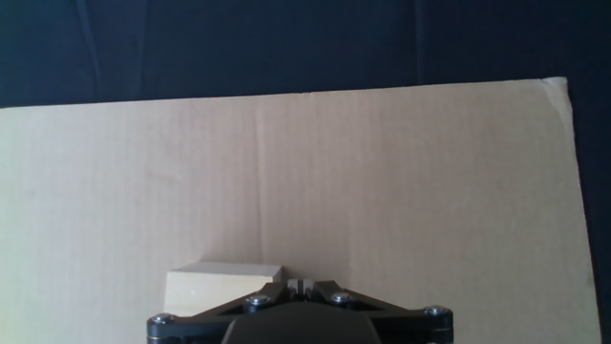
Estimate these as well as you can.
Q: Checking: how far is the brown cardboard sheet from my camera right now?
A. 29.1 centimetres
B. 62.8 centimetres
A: A. 29.1 centimetres
